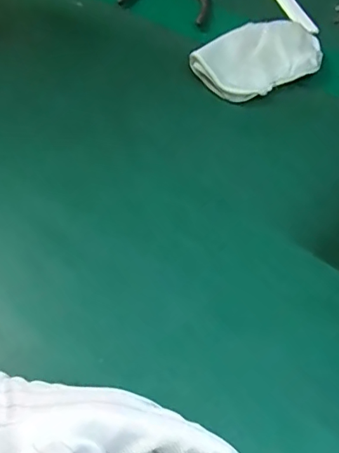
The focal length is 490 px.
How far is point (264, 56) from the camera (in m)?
0.510
